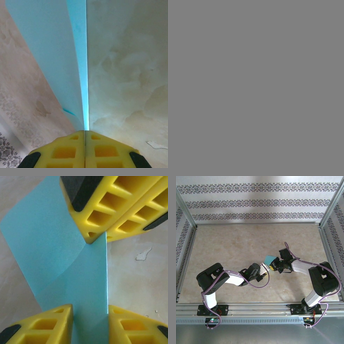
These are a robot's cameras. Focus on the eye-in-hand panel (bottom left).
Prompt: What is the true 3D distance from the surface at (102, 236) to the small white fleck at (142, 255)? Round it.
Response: 5 cm

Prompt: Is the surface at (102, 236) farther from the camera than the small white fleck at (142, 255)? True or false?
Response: false

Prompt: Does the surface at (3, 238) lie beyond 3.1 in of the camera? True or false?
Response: true

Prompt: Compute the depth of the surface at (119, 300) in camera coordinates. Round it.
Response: 10 cm

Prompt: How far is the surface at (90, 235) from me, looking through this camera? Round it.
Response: 8 cm

